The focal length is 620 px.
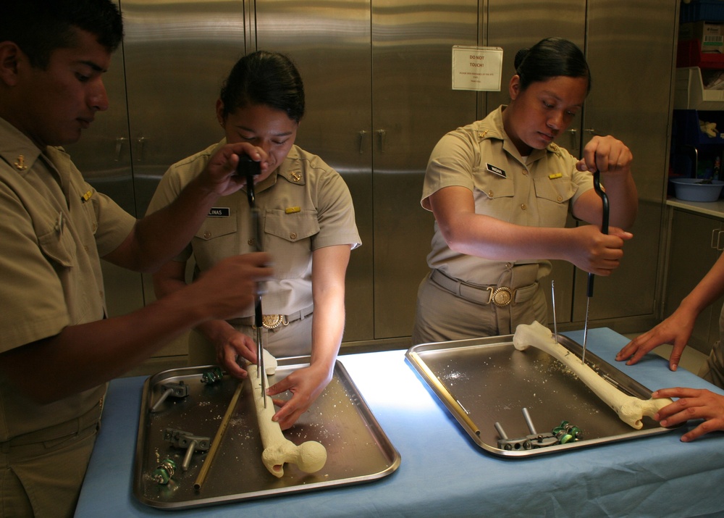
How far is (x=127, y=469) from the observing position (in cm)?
118

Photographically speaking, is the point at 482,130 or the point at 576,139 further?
the point at 576,139

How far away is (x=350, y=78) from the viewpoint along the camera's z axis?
3.47m

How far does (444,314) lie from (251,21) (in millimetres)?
2129

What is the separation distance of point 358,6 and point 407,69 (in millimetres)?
439

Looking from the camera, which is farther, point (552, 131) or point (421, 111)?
point (421, 111)

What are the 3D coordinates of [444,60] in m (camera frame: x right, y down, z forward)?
(0.48, -1.15, 3.58)

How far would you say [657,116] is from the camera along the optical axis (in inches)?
157

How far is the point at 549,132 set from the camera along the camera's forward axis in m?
1.81

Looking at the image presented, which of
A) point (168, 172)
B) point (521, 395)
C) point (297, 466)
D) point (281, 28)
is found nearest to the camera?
point (297, 466)

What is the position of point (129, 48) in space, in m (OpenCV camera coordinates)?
(-1.19, -1.08, 3.18)

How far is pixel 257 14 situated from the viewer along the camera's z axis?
3.30m

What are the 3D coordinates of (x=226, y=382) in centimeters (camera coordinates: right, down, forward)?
(-33, 30, 152)

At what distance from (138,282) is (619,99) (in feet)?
10.2

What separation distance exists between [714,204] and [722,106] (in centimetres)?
64

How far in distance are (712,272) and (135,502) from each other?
1.62 meters

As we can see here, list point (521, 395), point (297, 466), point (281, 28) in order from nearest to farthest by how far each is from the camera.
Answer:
1. point (297, 466)
2. point (521, 395)
3. point (281, 28)

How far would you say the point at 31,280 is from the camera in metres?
1.01

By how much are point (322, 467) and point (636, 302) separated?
3.64m

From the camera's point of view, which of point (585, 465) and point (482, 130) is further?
point (482, 130)

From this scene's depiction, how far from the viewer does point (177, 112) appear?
331 cm

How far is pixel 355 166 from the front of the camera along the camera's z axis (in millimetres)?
3578

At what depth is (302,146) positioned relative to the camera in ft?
11.5
